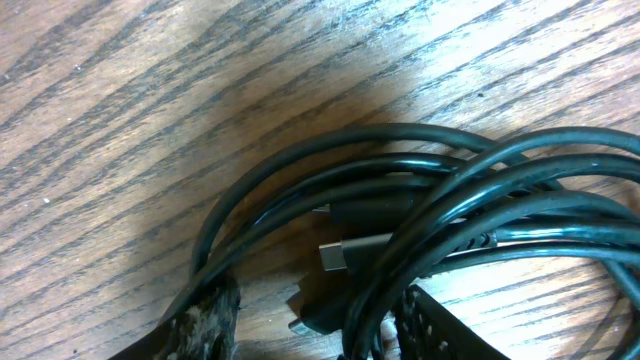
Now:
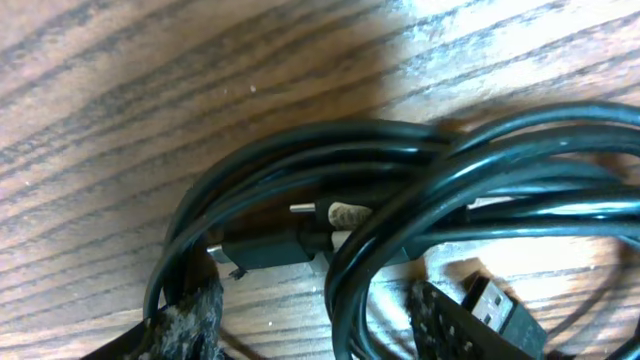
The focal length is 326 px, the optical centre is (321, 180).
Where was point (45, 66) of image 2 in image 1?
out of view
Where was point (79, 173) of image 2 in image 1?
out of view
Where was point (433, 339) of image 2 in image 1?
on the gripper
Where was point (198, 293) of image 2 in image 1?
on the gripper
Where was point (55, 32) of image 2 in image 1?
out of view
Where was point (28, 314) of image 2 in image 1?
out of view
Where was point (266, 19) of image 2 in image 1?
[42, 148]
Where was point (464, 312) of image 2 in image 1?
on the gripper
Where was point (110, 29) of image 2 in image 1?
out of view
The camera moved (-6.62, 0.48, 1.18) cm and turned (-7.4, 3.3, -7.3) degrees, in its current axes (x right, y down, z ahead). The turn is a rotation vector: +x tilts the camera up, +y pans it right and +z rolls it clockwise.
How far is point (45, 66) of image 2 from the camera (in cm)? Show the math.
Same point in image 1: out of view, so can't triangulate
Depth ≈ 7.2 cm
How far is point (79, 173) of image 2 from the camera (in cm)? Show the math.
Same point in image 1: out of view, so can't triangulate
Depth ≈ 8.2 cm
